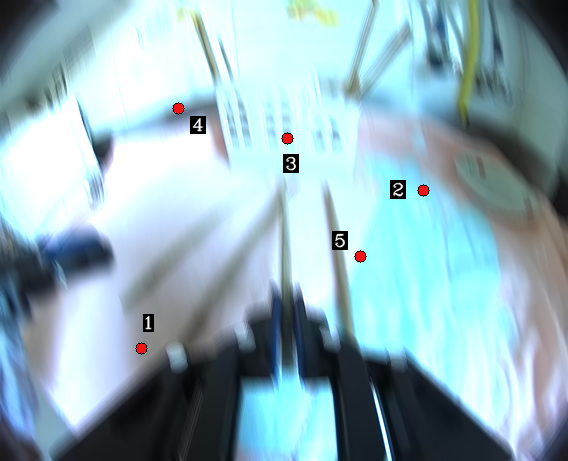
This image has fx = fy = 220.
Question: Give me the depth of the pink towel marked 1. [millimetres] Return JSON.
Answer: {"answer_mm": 132}

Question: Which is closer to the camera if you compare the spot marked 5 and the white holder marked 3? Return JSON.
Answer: {"answer": "spot marked 5"}

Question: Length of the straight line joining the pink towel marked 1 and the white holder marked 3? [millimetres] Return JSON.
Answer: {"answer_mm": 278}

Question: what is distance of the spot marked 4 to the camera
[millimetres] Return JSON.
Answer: {"answer_mm": 360}

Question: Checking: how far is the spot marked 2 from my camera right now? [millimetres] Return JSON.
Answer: {"answer_mm": 260}

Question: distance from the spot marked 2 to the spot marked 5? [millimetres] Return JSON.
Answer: {"answer_mm": 175}

